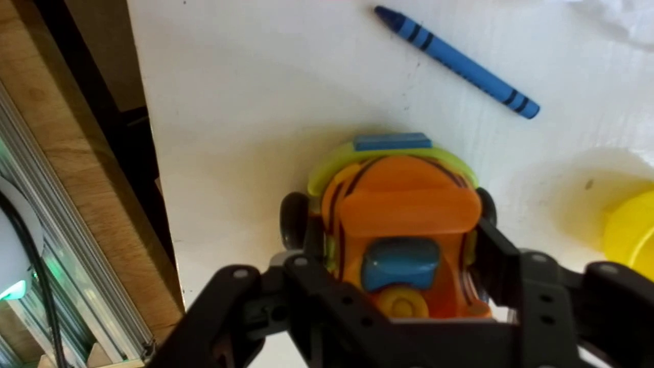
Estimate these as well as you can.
distant one of the blue wax crayon at 454,65, the surface at 3,123 ... The surface at 3,123.
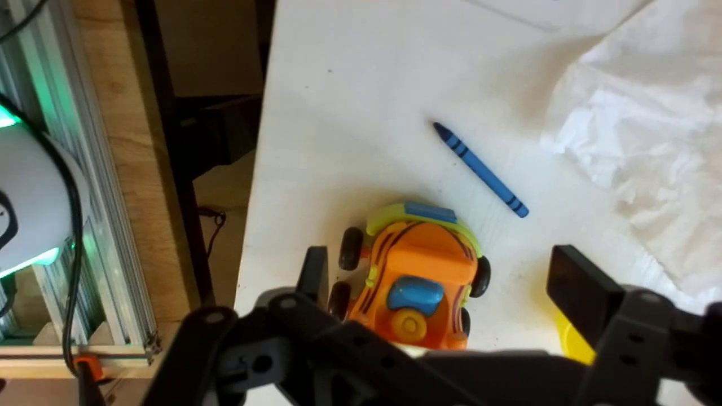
distant one of the surface at 40,224, the blue crayon at 479,168 ... The surface at 40,224.
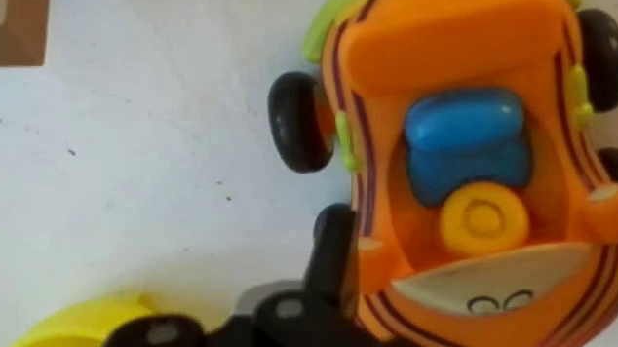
distant one of the surface at 383,140, the yellow cup at 91,321 ... The yellow cup at 91,321.
